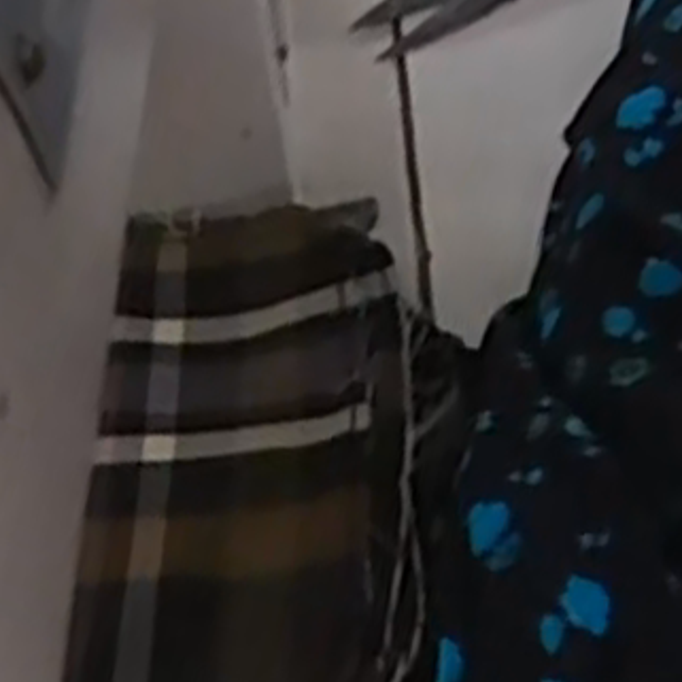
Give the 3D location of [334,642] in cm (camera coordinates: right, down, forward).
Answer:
(-0.1, 5.3, 26.4)

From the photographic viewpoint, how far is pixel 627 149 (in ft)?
0.97

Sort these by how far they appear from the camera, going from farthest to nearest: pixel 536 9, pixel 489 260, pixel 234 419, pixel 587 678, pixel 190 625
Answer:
pixel 536 9, pixel 489 260, pixel 234 419, pixel 190 625, pixel 587 678

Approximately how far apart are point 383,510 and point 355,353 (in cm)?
3.5

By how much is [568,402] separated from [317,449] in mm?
56

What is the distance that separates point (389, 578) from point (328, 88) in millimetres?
169

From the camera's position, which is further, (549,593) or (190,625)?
(190,625)

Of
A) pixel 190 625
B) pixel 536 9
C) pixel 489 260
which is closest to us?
pixel 190 625

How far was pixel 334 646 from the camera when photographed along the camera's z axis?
26.4cm

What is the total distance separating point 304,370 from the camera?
0.31m

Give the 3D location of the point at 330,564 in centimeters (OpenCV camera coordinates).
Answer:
(-0.2, 4.1, 28.0)

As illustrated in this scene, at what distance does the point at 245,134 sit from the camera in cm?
33.7

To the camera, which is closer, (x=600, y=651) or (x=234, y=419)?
(x=600, y=651)

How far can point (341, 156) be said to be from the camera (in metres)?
0.38

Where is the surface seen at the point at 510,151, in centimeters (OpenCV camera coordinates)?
(4.3, -4.8, 38.8)

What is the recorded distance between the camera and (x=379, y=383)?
0.989 feet

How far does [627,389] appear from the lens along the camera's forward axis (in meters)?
0.26

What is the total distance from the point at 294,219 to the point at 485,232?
0.199 ft

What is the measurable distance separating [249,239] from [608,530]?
116mm

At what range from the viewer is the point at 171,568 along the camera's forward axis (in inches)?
11.37

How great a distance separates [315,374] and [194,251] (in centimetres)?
4.3

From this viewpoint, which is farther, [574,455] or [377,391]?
[377,391]

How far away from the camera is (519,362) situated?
0.950 ft
